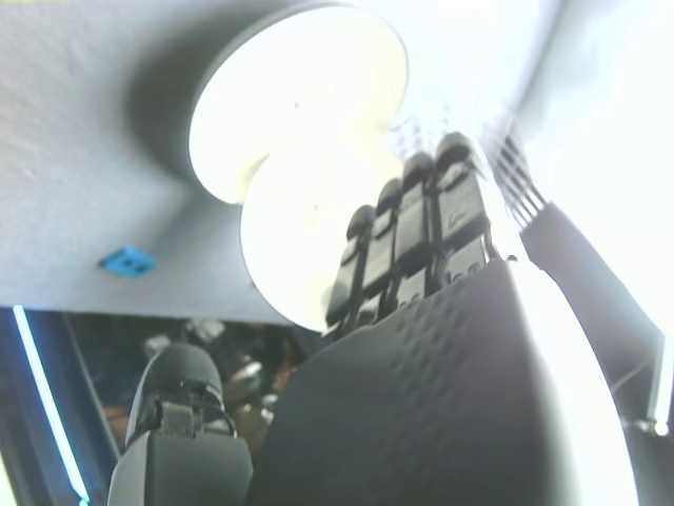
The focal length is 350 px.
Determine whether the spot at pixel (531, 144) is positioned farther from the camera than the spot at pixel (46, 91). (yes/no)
yes
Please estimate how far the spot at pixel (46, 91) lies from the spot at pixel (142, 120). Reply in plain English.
Best guess: 0.050 metres.
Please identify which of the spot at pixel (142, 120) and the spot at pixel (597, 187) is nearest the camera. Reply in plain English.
The spot at pixel (142, 120), by the look of it.
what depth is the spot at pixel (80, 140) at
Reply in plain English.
Close to 0.205 metres.
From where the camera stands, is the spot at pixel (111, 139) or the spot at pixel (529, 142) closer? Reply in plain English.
That's the spot at pixel (111, 139).
